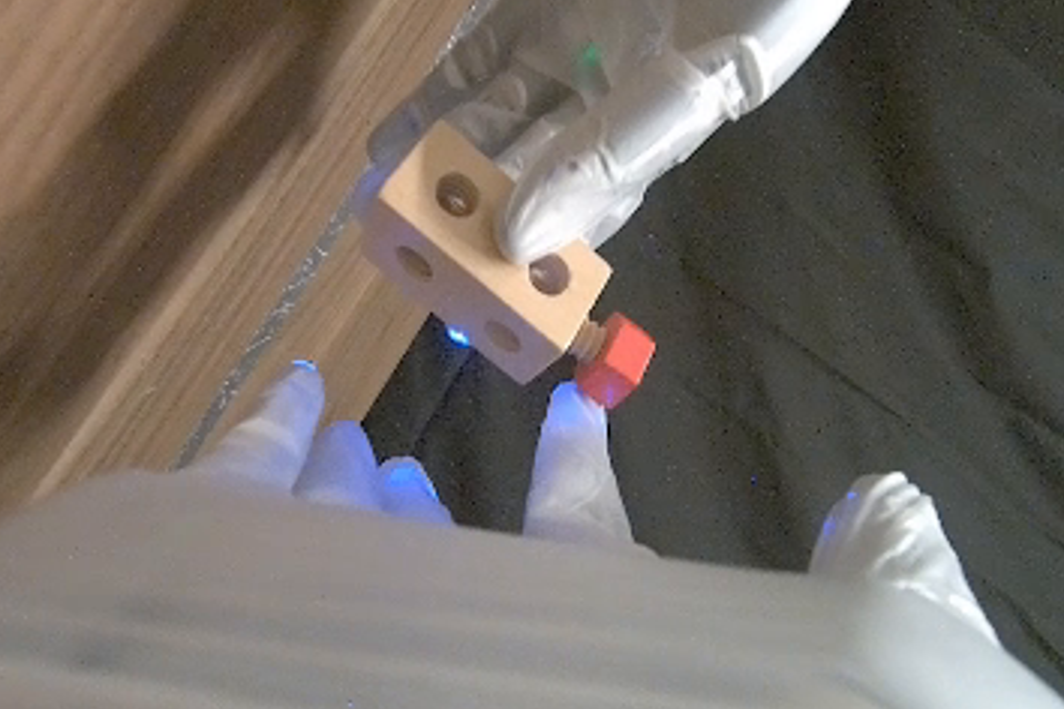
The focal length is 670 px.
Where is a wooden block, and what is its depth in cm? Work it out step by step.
Position in the image: (515, 304)
Edge pixels: (392, 177), (573, 336)
Span in the image = √((573 − 392)² + (336 − 177)²) = 241 px
Physical span ≈ 6.1 cm
Distance from the camera = focal length × physical span / span in the image = 670 × 6.1 / 241 = 17.0 cm
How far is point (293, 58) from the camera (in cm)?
26.3
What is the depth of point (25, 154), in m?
0.185
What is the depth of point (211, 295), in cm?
29.8
